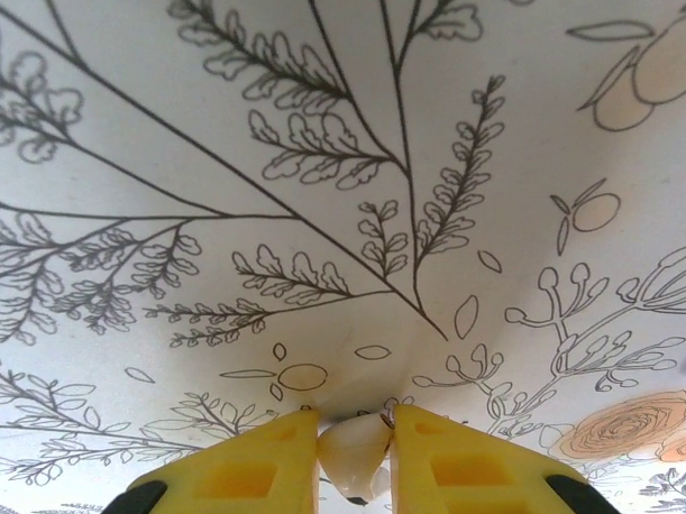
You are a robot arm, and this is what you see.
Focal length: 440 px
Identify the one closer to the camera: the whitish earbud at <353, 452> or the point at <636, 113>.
The point at <636, 113> is in front.
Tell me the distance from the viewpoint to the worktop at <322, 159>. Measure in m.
Its depth is about 0.050 m.
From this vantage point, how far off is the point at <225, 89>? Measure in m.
Looks like 0.043 m.
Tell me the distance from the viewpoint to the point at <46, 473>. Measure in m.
Roughly 0.093 m from the viewpoint.
